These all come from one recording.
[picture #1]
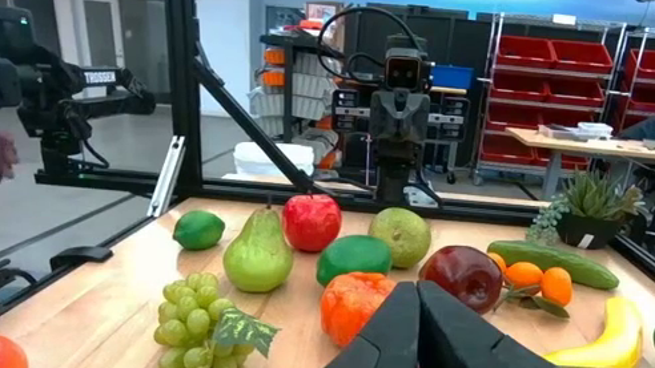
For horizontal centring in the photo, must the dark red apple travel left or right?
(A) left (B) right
A

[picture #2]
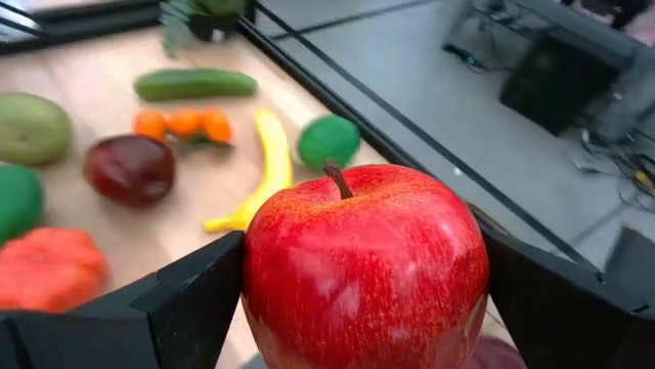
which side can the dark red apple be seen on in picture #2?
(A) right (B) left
B

